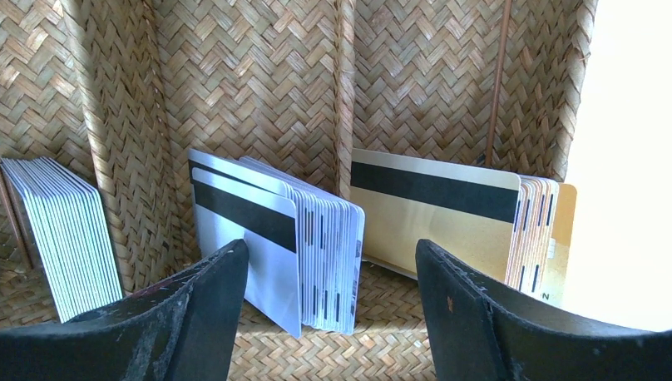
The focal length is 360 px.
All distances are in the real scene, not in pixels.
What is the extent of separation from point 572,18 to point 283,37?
11.7cm

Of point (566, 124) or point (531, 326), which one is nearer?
point (531, 326)

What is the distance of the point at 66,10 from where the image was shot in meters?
0.108

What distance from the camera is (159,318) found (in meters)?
0.074

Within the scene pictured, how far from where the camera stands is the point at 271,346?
8.73 inches

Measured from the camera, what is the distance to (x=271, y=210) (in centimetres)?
13.1

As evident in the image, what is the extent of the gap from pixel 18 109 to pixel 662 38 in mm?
322

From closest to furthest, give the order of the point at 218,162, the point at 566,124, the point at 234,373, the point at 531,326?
the point at 531,326 < the point at 566,124 < the point at 218,162 < the point at 234,373

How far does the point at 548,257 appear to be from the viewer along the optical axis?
0.452 feet

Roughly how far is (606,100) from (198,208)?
0.220 m

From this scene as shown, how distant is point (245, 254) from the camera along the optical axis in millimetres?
139

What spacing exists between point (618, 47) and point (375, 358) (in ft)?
0.727

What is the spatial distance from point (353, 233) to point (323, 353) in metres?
0.136

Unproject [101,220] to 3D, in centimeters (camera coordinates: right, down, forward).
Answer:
(-8.1, 1.0, 12.4)

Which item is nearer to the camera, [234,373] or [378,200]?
[378,200]

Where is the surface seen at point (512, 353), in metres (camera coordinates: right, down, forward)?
(0.033, 0.031, 0.066)

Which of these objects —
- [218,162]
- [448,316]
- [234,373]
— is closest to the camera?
[448,316]

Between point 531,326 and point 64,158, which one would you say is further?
point 64,158

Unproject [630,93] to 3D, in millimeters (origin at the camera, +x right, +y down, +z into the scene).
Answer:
(159, -52, 189)

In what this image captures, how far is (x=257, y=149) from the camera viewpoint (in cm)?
18.2

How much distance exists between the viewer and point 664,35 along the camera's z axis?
18.2 cm

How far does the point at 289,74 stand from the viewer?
0.567ft

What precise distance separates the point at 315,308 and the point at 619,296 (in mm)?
215
